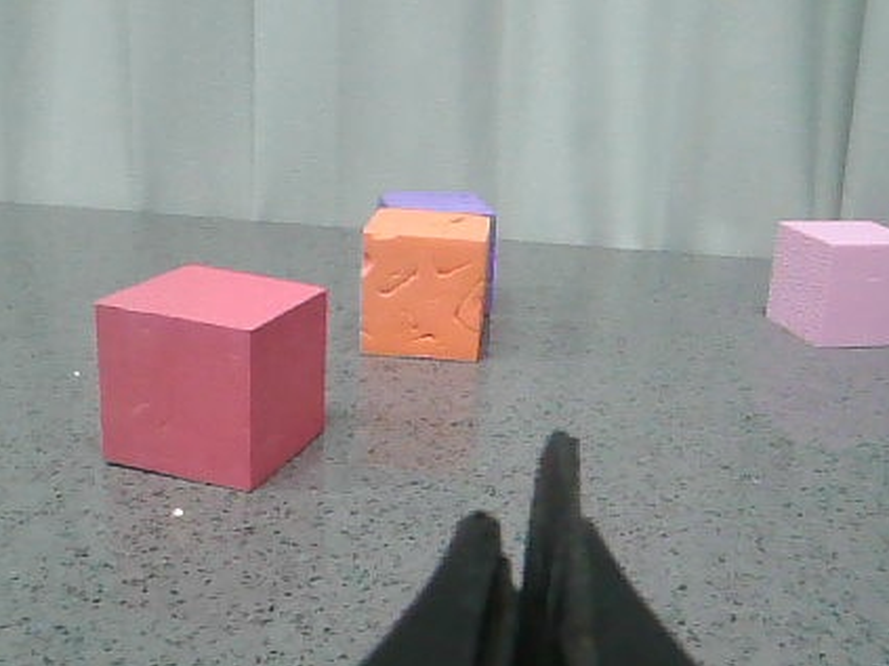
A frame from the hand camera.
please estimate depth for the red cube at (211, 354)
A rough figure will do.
35 cm
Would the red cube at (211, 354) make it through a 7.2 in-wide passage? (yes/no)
yes
